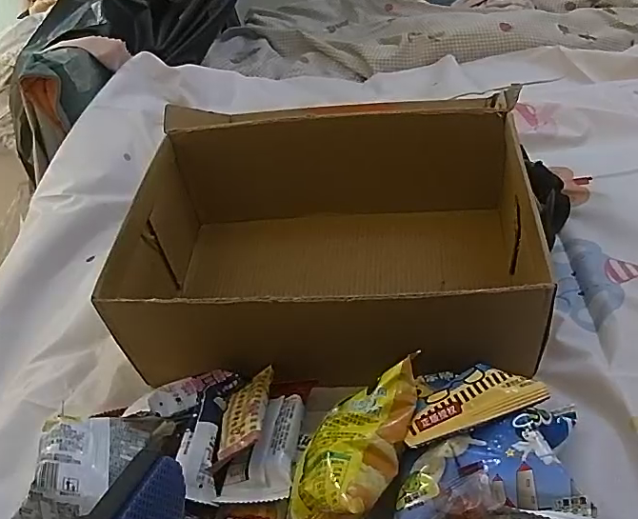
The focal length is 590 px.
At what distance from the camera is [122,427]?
32.9 cm

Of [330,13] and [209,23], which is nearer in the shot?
[209,23]

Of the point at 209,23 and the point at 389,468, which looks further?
the point at 209,23

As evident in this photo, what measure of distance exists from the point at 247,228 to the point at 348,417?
278mm

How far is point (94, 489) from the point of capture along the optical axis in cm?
28.0

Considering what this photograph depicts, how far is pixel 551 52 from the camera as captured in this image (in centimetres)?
91.7

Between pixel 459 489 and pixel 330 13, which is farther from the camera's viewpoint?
pixel 330 13

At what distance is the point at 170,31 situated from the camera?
0.911 metres

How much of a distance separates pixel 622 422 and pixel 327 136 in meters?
0.301

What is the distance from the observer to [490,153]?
45.2 centimetres

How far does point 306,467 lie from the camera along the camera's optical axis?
26.4 cm

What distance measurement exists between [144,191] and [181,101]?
17.47 inches

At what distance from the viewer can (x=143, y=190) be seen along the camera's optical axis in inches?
16.70

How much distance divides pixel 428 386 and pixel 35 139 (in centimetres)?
68.6

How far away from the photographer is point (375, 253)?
0.477m

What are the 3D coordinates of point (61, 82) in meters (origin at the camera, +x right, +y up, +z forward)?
(-0.340, 0.227, 0.685)

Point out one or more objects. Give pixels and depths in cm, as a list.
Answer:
- cardboard box (333, 265): 47.6 cm
- snack packets (314, 465): 25.7 cm

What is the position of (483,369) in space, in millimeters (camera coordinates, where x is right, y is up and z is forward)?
(83, -56, 287)
